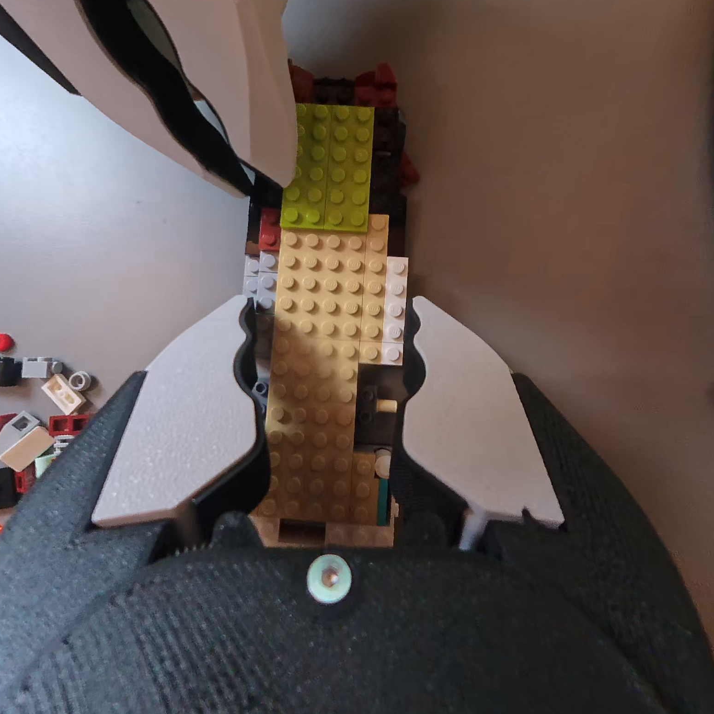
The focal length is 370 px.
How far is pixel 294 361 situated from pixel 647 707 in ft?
0.363

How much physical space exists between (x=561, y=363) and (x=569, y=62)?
5.24 inches

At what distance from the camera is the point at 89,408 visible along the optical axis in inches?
5.89

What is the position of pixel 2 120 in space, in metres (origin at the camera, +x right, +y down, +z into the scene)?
(-0.160, -0.107, 0.147)

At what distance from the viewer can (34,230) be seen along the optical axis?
5.83 inches

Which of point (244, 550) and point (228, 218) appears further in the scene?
point (228, 218)

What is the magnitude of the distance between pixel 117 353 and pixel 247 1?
5.25 inches

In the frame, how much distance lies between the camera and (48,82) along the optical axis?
0.148m

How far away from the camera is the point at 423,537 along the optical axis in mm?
61

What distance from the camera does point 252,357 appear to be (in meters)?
0.102

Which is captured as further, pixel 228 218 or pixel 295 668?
pixel 228 218

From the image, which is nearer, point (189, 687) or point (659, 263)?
point (189, 687)

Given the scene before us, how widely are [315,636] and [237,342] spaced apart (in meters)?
0.070

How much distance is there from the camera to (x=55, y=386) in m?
0.146

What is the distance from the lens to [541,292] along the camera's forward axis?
160 millimetres

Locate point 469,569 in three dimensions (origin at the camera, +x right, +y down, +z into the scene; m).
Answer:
(0.015, 0.029, 0.055)

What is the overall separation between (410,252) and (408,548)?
12.3cm

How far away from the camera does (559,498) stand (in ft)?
0.228

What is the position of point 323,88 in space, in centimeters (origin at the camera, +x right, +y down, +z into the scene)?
(-1.4, -10.6, 13.7)

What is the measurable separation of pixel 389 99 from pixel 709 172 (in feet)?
0.463

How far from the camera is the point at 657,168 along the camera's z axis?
0.162m
